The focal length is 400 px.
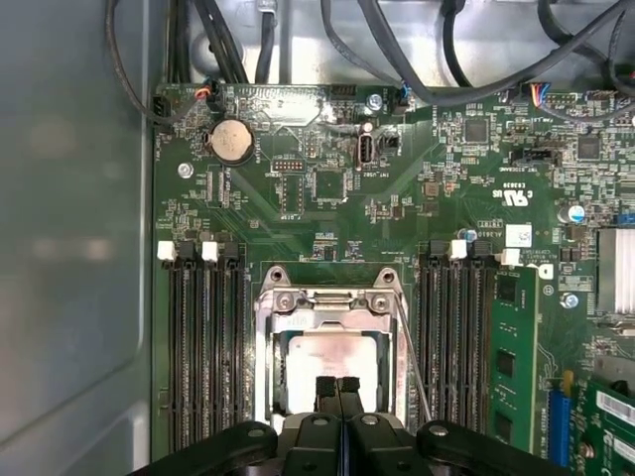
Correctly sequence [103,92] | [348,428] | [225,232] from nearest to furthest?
[348,428] → [103,92] → [225,232]

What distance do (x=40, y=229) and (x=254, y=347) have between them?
109 millimetres

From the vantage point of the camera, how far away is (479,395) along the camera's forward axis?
0.195m

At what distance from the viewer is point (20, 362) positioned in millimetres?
111

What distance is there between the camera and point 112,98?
16.0cm

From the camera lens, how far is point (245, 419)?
7.71 inches

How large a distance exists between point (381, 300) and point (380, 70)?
12.2 cm

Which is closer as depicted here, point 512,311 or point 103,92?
point 103,92

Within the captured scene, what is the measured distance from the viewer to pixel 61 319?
5.10 inches

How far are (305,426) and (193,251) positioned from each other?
10.1cm

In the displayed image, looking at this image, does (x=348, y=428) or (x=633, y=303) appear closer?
(x=348, y=428)

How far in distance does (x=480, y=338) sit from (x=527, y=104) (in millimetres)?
120

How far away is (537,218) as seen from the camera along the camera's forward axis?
19.8cm

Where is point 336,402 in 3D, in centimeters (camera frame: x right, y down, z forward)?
(0.8, 5.6, 13.7)

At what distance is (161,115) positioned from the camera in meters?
0.188

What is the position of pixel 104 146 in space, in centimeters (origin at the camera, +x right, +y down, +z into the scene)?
(-8.4, -3.8, 15.6)

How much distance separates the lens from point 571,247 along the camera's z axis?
19.8cm

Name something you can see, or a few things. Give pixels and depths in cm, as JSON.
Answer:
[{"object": "green motherboard", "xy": [327, 219], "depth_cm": 19.7}, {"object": "case wall", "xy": [69, 249], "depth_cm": 13.4}, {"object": "silvery-grey cpu cover", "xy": [289, 298], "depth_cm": 19.1}]
